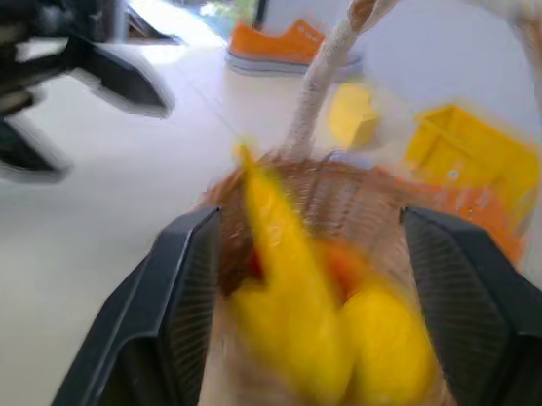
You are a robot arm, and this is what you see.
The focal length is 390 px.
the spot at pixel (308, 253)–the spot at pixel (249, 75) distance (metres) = 0.51
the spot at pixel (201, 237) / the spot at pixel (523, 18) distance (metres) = 0.14
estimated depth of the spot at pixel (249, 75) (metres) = 0.67
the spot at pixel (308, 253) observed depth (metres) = 0.24
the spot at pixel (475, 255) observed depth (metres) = 0.07
